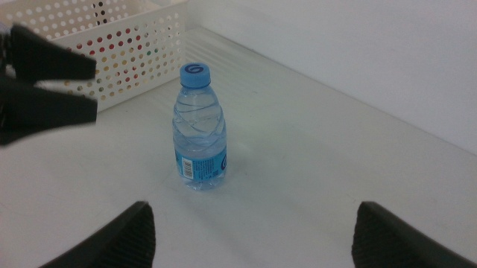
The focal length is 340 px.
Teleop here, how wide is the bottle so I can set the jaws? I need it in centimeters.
6.1 cm
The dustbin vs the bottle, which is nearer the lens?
the bottle
